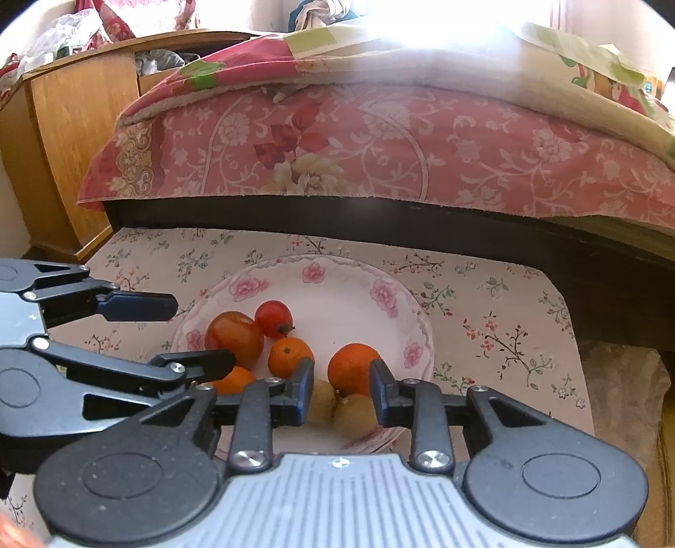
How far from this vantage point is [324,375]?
214 mm

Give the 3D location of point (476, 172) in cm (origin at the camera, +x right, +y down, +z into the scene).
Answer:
(12.7, -11.2, 25.7)

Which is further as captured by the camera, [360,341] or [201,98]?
[201,98]

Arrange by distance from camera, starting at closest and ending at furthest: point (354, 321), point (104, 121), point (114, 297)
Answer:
point (114, 297) < point (354, 321) < point (104, 121)

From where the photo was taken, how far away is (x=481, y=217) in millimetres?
279

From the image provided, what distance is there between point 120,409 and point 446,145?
0.993 feet

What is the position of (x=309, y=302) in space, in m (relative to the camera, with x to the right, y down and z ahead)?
(-0.025, 0.008, 0.260)

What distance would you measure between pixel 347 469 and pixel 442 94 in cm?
31.0

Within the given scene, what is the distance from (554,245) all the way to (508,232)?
0.186 feet

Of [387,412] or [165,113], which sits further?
[165,113]

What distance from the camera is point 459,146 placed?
253mm

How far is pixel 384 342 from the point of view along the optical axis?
0.743 feet

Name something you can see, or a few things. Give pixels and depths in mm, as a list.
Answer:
- plate [396, 295]: 236 mm

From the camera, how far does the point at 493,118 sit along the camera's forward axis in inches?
9.30

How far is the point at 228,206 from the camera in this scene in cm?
34.2

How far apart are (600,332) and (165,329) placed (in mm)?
519

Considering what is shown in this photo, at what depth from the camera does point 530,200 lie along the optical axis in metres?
0.25

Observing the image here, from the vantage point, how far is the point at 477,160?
253 mm
